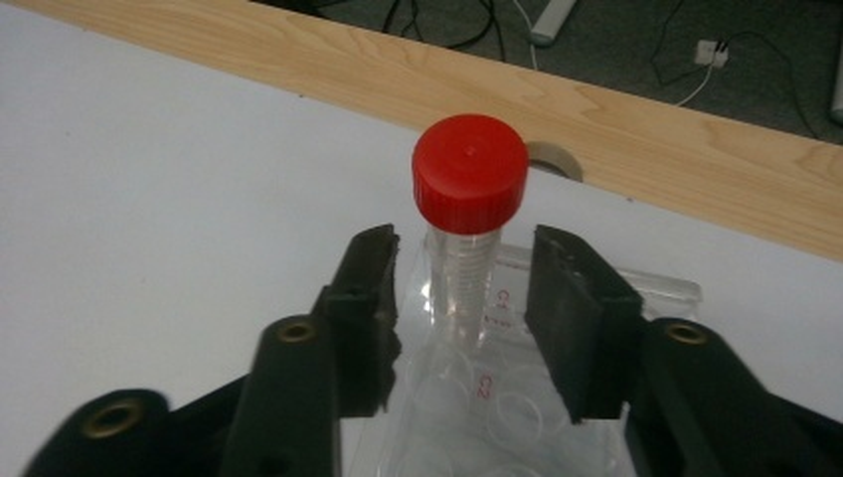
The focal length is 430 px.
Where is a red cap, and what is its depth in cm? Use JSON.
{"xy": [470, 154], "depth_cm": 7.5}
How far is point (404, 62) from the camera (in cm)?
31.0
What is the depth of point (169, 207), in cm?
23.4
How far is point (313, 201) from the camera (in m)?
0.229
